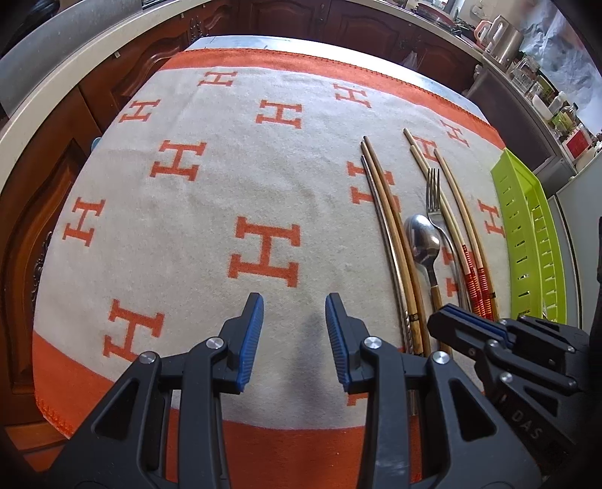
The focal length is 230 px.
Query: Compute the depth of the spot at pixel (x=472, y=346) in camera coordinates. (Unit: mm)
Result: 90 millimetres
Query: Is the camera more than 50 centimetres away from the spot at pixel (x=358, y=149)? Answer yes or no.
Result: no
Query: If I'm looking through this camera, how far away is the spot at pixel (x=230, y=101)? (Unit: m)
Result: 0.217 metres
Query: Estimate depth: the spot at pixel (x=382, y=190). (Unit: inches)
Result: 7.3 inches
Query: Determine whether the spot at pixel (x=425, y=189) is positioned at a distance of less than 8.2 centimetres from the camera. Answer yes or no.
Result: no
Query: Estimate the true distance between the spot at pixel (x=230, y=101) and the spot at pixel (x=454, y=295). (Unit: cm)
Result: 29.4 centimetres
